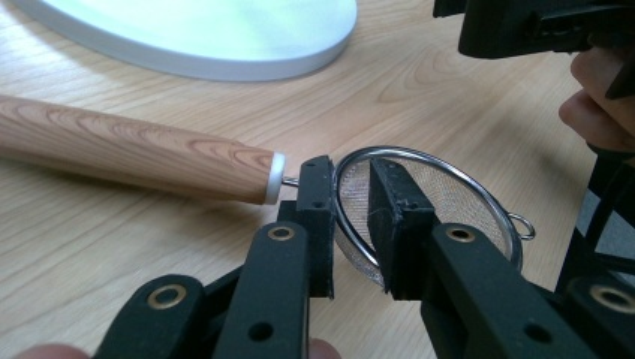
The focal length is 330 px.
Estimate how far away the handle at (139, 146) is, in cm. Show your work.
Actual size ≈ 2.0 cm
Edge pixels: (132, 183), (144, 122)
Size in the image = √((144 - 132)² + (183 - 122)²) = 62 px
Distance = focal length × actual size / size in the image = 330 × 2.0 / 62 = 10.6 cm
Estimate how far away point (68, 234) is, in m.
0.097
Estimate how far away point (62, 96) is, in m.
0.122
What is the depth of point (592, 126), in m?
0.178
